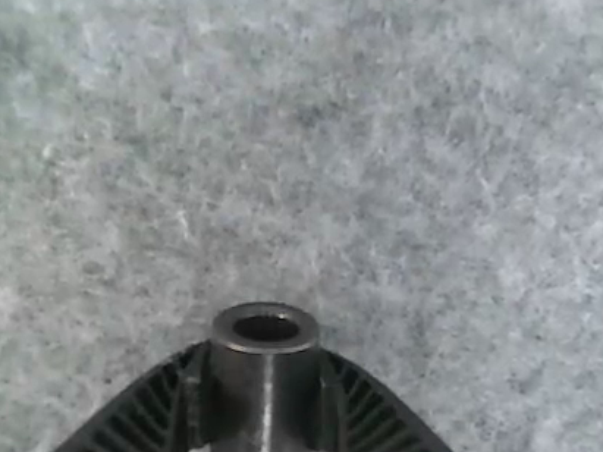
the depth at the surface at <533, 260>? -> 0.133 m
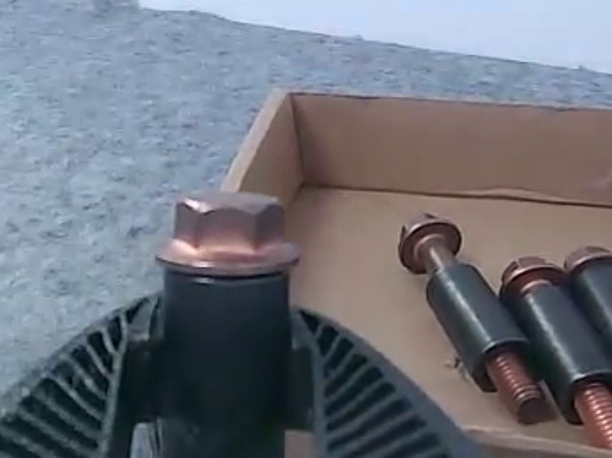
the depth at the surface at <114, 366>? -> 0.106 m
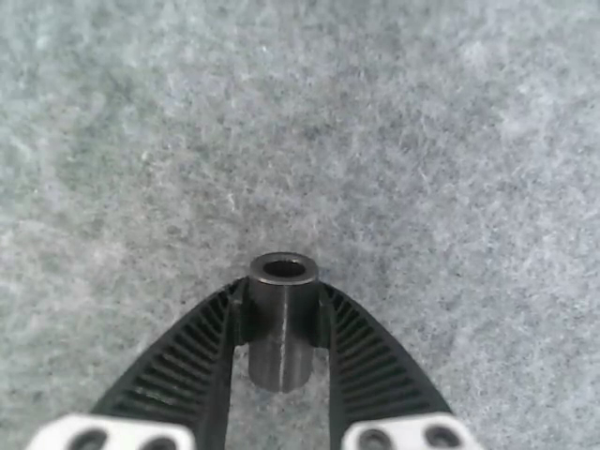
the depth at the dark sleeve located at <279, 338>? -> 0.112 m
